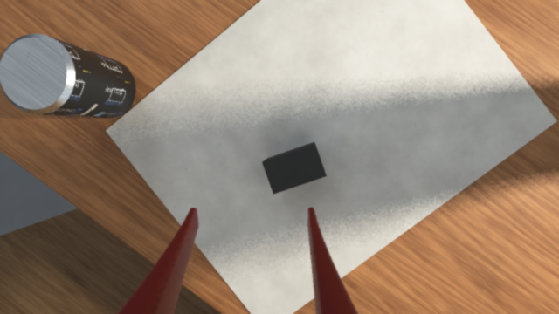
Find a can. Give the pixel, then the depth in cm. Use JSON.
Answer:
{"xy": [64, 79], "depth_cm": 31.0}

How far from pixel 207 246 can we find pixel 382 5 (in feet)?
1.068

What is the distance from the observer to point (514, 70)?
1.310ft

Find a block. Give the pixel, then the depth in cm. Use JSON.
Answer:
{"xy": [293, 167], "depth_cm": 36.9}

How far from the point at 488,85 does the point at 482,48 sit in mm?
40

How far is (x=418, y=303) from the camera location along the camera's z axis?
1.400ft

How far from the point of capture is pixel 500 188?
0.412 metres

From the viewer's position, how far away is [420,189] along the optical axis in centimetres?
41.5

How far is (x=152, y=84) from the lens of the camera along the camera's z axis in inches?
16.88

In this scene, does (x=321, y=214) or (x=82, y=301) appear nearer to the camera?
(x=321, y=214)

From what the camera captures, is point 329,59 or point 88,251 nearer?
point 329,59

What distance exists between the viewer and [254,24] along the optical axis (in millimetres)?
414

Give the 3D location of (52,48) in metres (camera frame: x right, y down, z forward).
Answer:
(-0.183, -0.088, 0.308)

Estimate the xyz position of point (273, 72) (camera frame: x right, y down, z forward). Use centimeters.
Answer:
(-0.6, -9.2, 41.6)

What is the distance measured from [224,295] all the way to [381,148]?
244mm

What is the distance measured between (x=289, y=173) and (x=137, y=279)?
745 mm

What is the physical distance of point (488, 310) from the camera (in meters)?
0.422

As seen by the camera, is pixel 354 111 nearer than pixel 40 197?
Yes

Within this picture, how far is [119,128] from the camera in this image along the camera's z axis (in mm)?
432
